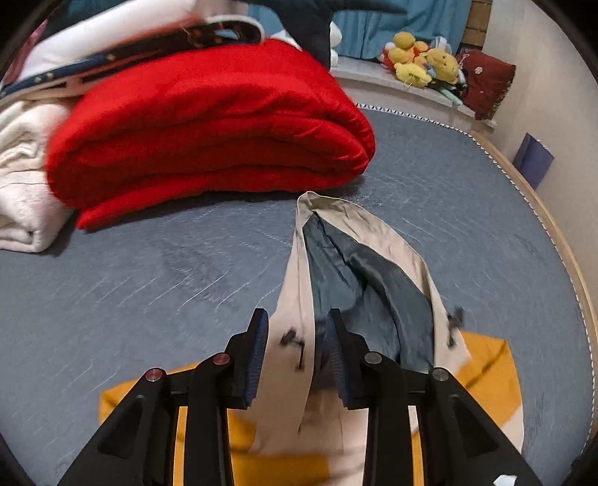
Between the folded red quilt at (209,142) and point (476,153), what's the distance?
Answer: 101.0 cm
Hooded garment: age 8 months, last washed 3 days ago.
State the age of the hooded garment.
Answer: 8 months
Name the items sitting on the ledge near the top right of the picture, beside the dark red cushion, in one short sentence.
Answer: They are yellow plush toys.
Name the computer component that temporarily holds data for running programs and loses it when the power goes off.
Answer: RAM (random-access memory)
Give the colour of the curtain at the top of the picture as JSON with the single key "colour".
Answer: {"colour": "blue"}
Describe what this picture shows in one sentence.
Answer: A two-fingered black gripper reaches toward a beige and mustard-yellow hooded garment lying on a grey surface, with folded bedding and some plush toys further back.
